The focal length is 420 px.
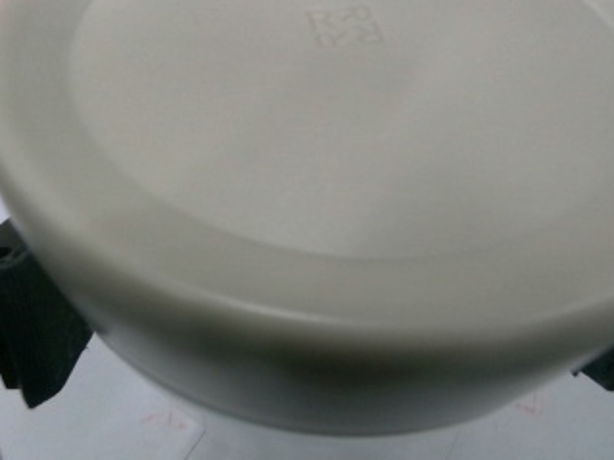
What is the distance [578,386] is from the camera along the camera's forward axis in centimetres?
19.8

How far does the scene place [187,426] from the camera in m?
0.182

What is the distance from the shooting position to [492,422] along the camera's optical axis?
0.189 metres

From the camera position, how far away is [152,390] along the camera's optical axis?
7.48 inches

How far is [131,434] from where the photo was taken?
18.0 cm

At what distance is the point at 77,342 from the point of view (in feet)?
0.266

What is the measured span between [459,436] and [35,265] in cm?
18.2

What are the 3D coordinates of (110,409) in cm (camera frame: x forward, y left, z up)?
(18.4, 9.0, -8.2)

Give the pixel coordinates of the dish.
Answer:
(354, 192)

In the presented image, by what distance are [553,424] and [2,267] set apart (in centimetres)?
21.6

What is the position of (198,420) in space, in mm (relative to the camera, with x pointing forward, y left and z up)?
(183, 49, -86)

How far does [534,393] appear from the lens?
0.195 metres

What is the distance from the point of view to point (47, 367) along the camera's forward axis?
73 mm
